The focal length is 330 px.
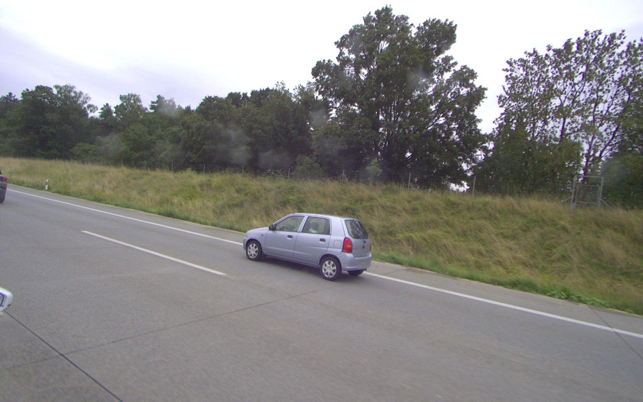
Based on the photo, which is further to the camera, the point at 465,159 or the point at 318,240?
the point at 465,159

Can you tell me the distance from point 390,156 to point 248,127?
2425cm

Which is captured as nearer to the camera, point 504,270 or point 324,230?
point 324,230

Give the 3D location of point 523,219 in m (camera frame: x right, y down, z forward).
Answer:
(9.92, 0.43, 16.35)

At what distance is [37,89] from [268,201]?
293 feet

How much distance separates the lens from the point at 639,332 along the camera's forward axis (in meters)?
6.60

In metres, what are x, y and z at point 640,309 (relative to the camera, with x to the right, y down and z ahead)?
(8.74, 2.63, 9.11)

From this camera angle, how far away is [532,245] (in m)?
14.6

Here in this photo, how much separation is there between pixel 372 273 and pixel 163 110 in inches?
2334

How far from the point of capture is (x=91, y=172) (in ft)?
129

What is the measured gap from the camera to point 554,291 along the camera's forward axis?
996 centimetres

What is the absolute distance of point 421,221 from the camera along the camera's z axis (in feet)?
57.9

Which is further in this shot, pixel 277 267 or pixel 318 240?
pixel 277 267

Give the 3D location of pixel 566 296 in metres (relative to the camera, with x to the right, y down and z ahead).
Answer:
(7.13, 2.45, 9.68)

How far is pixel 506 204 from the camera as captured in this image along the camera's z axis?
57.1ft

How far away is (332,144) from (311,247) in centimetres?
1897

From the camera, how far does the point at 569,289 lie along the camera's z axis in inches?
390

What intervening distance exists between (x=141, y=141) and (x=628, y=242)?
184 feet

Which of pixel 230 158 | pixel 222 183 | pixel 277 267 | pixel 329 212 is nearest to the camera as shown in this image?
pixel 277 267

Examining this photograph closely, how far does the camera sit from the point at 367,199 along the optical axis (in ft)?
66.9

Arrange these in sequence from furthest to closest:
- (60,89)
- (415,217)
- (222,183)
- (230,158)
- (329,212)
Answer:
(60,89) → (230,158) → (222,183) → (329,212) → (415,217)

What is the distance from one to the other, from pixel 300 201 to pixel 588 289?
1530 centimetres

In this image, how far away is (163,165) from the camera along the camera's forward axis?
142 feet
